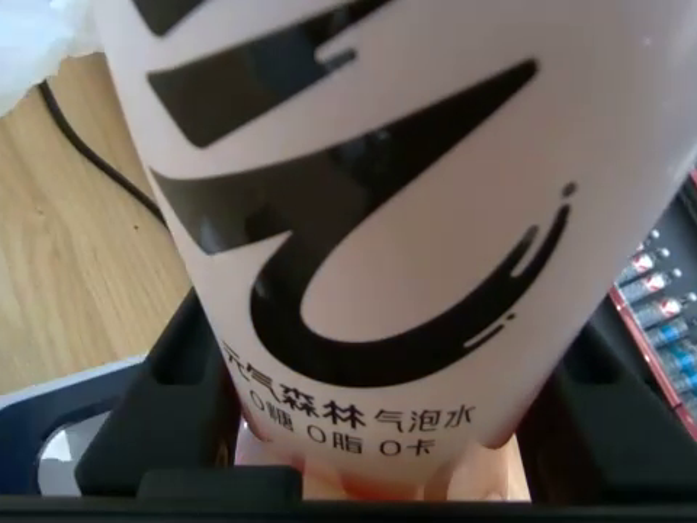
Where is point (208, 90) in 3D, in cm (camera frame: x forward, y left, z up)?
(4.5, 1.3, 1.6)

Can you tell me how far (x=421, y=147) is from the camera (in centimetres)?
4.4

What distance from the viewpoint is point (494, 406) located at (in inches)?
2.91

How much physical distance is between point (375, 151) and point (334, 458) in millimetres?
55

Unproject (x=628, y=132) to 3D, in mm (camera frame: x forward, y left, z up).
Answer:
(45, -27, 12)

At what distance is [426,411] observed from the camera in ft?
0.227

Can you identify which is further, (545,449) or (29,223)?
(29,223)

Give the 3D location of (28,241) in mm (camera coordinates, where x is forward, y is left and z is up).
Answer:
(196, 136, 8)

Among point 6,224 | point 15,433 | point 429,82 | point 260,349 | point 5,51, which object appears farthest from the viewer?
point 6,224

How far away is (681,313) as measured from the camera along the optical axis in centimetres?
154.5

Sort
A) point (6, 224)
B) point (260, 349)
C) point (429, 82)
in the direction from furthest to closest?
point (6, 224), point (260, 349), point (429, 82)

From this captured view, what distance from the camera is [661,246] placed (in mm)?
1564

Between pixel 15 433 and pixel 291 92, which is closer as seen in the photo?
pixel 291 92

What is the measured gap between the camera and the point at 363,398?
0.067 metres

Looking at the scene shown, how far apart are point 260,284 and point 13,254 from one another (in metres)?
0.180

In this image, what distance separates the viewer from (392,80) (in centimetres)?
4.1

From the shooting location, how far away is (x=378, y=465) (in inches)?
3.10

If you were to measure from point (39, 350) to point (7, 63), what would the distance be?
0.103 meters

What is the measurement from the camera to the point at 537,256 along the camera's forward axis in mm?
53

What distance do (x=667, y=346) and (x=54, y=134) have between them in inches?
70.48

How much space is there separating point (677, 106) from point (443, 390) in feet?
0.140

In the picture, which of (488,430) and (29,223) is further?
(29,223)

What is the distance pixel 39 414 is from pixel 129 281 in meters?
0.130
